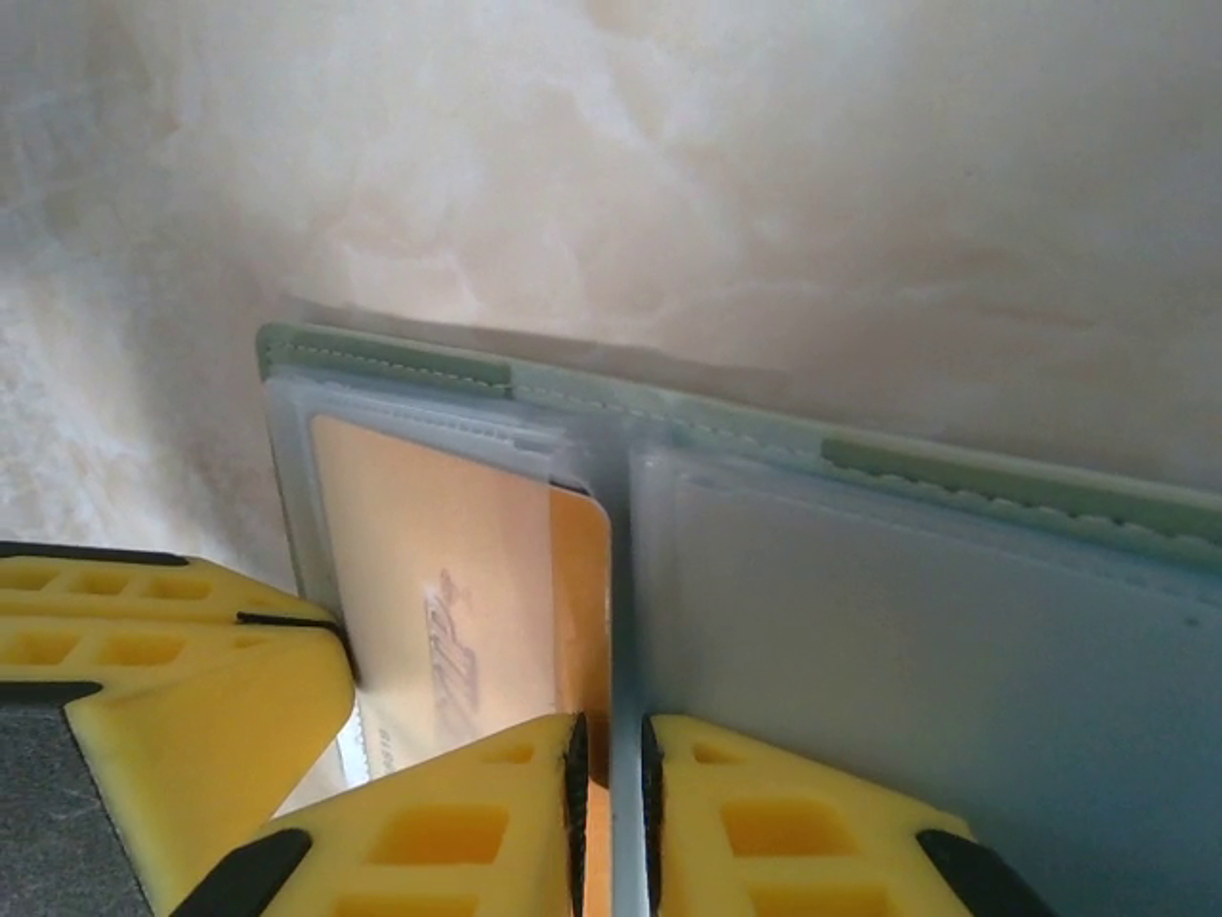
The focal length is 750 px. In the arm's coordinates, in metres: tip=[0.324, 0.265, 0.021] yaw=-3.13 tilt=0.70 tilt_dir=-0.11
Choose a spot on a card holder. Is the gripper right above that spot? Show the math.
Card holder: pixel (917, 631)
Where the gripper would land: (620, 747)
Error right in the picture ≈ 0.030 m
Error up in the picture ≈ 0.027 m
Picture right, in the arm's axes = (cos(yaw), sin(yaw)) = (cos(-3.13), sin(-3.13)) = (-1.000, -0.012)
Picture up, in the arm's axes = (-sin(yaw), cos(yaw)) = (0.012, -1.000)
Move = error right * picture right + error up * picture up = 0.030 * (-1.000, -0.012) + 0.027 * (0.012, -1.000) = (-0.030, -0.027) m
New position = tip + move = (0.324, 0.265) + (-0.030, -0.027) = (0.294, 0.238) m
Length of the move = sqrt((-0.030)^2 + (-0.027)^2) = 0.040 m
Lined up (within 0.02 m)? 0.040 >= 0.02, so no
